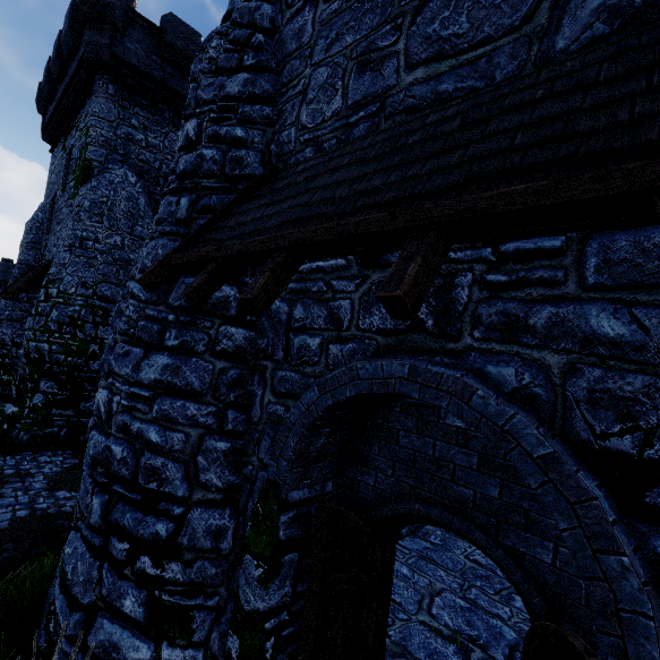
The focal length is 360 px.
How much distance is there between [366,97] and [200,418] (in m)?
4.16

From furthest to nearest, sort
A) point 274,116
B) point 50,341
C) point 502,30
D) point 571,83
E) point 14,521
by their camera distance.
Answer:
point 50,341
point 14,521
point 274,116
point 502,30
point 571,83

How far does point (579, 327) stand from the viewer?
7.41 ft

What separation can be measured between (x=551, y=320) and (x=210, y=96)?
555 cm

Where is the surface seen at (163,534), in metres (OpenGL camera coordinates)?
(-1.94, -2.40, -4.35)

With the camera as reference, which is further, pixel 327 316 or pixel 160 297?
pixel 160 297

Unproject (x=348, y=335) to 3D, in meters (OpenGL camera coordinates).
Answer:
(0.19, -0.06, -3.62)

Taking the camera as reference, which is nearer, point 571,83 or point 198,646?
point 571,83

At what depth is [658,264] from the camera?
2.02 m

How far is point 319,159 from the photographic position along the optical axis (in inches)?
150

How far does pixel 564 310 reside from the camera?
2327 millimetres

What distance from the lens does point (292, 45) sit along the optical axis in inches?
194

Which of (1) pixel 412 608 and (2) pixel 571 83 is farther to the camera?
(1) pixel 412 608

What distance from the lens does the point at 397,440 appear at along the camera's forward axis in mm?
4236

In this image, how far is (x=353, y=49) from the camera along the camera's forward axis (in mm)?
4042

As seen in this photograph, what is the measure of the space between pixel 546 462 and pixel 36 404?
15187 mm

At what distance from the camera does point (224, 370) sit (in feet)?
15.4

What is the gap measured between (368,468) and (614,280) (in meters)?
3.32

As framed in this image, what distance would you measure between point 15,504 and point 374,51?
11.3 meters

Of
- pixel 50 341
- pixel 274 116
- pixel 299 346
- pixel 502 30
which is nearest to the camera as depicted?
pixel 502 30

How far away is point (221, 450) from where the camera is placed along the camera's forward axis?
4534mm

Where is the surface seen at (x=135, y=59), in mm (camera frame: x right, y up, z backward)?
(-7624, 10625, -14266)

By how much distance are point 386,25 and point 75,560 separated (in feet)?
23.9
